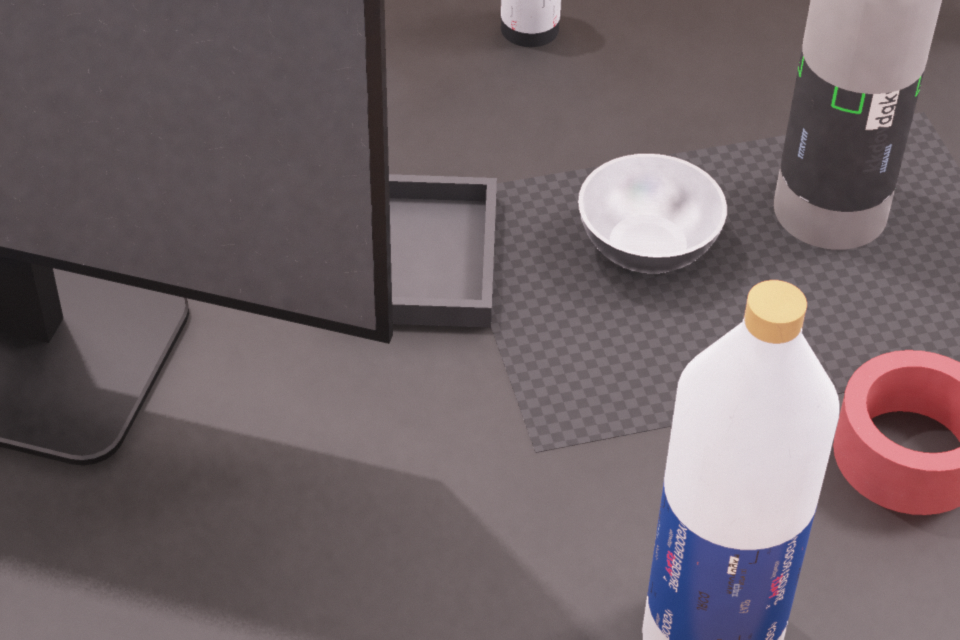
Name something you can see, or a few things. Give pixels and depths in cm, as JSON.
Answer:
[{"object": "bottle", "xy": [742, 478], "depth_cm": 100.4}, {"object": "tray", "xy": [442, 249], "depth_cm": 141.6}]

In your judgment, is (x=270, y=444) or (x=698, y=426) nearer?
(x=698, y=426)

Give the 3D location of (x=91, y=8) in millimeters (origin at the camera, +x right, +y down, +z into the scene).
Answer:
(-222, -178, 1076)

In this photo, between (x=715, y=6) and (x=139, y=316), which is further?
(x=715, y=6)

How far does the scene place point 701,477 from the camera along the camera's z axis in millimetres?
1021

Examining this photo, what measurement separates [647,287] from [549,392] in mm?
128

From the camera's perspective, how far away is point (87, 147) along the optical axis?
45.77 inches

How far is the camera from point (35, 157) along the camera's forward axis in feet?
3.881

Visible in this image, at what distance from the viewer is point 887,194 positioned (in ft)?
4.604

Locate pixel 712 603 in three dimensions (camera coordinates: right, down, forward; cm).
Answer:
(13.5, 16.5, 109.3)

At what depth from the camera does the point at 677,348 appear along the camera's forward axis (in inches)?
53.43

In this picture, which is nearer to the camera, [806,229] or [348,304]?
[348,304]

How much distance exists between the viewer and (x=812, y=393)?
0.990 meters

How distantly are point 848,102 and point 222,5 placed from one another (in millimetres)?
489

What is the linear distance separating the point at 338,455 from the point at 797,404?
40.3 centimetres

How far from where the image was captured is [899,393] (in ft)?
4.288

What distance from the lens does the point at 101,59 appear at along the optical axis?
1.104 metres

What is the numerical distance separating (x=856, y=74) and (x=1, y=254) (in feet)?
1.961
